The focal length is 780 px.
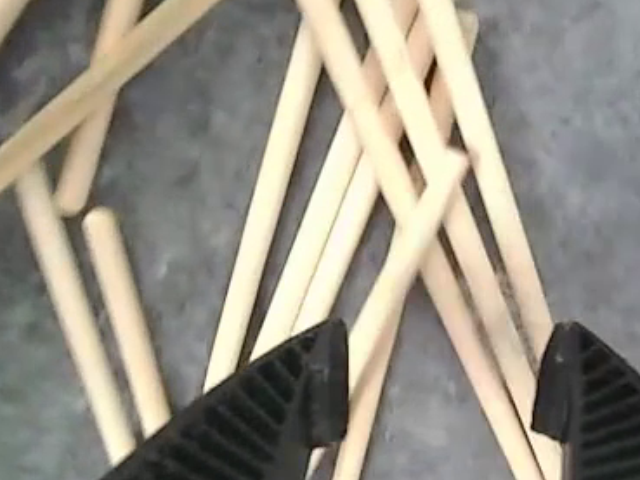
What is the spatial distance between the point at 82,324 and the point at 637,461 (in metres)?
0.109

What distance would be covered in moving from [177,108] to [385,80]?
0.039 metres

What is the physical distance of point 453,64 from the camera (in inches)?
5.24

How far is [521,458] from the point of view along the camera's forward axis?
0.545 ft

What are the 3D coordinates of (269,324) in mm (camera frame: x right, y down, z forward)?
(-10, 17, 157)

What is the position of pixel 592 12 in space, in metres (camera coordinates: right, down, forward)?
(0.049, -0.041, 0.136)

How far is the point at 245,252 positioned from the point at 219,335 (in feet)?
0.062

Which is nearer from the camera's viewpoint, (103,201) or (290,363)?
(290,363)

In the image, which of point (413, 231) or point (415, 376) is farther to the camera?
point (415, 376)

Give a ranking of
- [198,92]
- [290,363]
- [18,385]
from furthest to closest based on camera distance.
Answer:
[18,385]
[198,92]
[290,363]

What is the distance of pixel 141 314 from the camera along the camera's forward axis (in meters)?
0.162

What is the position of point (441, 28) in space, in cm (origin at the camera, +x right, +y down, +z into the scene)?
(2.1, -3.6, 13.1)

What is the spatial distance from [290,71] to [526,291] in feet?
0.203

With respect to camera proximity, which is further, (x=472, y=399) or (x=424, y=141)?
(x=472, y=399)

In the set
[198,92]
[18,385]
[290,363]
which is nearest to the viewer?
[290,363]

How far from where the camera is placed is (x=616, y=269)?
15.2cm

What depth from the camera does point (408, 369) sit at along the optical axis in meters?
0.163

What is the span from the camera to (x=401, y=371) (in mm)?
163

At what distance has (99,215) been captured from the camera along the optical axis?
0.154 metres

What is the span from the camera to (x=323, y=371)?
0.389ft

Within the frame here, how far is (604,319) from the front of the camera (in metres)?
0.156

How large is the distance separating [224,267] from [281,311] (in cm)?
1.4

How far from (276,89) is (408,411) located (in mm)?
73
